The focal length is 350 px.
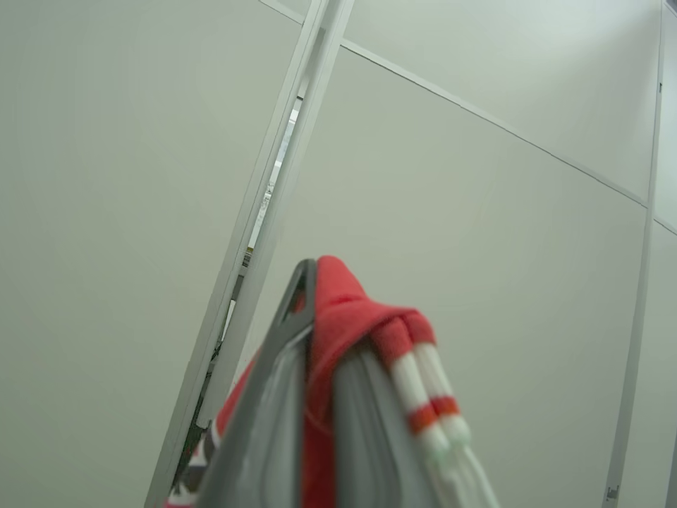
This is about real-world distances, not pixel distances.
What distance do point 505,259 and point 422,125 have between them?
354 mm

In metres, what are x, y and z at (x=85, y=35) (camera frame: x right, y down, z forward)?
(-0.393, -0.340, 0.498)

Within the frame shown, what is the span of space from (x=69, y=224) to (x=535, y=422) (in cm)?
101.9

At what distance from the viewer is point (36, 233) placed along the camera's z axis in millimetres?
461

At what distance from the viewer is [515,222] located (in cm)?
81.4

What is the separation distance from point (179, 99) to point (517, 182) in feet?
2.420

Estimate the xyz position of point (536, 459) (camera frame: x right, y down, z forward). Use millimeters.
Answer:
(463, 483, 812)

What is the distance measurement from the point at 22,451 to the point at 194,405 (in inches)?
9.27

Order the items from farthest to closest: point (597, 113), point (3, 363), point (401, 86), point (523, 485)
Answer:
1. point (597, 113)
2. point (523, 485)
3. point (401, 86)
4. point (3, 363)

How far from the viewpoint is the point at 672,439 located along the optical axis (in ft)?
2.805

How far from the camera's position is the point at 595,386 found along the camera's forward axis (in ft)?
2.962

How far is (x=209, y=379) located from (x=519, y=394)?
67.9cm

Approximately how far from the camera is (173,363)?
0.528 metres

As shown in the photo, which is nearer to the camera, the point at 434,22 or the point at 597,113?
the point at 434,22

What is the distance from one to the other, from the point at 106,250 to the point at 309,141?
1.246 ft

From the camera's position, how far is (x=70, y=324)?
47.3 cm

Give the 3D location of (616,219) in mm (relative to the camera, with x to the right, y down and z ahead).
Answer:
(768, -95, 964)

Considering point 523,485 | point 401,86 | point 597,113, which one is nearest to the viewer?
point 401,86

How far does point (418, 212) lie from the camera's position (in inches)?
28.06

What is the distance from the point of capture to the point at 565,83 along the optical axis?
0.903m

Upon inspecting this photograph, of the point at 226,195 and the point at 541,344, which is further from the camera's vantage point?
the point at 541,344

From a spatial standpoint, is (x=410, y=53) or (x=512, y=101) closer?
(x=410, y=53)

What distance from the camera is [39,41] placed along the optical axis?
0.472 meters
